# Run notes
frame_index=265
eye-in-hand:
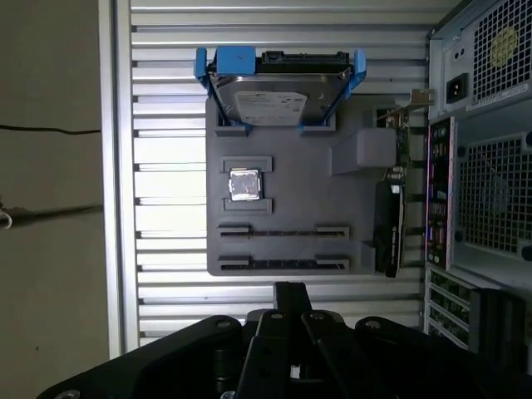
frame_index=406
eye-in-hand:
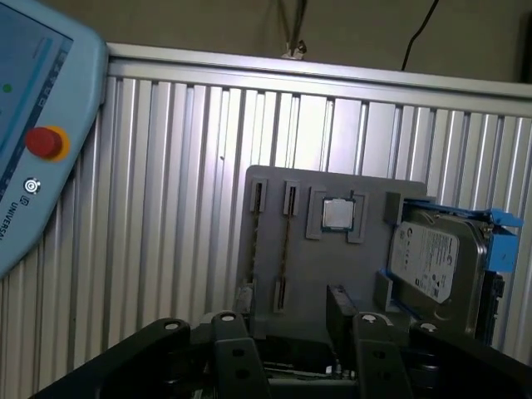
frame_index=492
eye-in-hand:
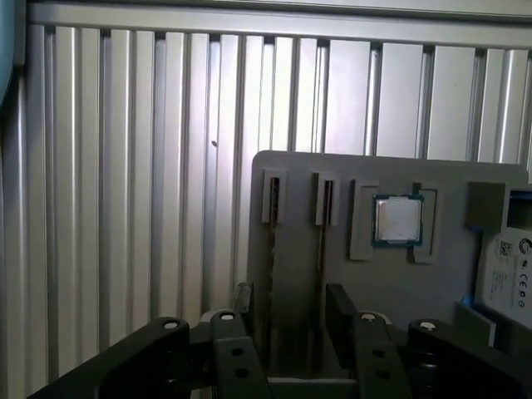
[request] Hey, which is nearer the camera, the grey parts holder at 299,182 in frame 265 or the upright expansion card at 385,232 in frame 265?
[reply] The upright expansion card.
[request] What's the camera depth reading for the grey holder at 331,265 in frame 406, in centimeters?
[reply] Approximately 37.8 centimetres.
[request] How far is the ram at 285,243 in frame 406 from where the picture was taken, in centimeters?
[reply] Approximately 37.4 centimetres.
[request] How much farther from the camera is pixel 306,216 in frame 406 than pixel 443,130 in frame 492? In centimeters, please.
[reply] 12.4 centimetres.
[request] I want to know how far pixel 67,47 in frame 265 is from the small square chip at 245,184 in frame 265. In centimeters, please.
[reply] Approximately 120.5 centimetres.
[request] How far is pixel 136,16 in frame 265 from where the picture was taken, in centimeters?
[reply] Approximately 37.4 centimetres.
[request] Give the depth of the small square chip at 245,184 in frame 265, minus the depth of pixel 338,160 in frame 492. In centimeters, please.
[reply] 12.4 centimetres.
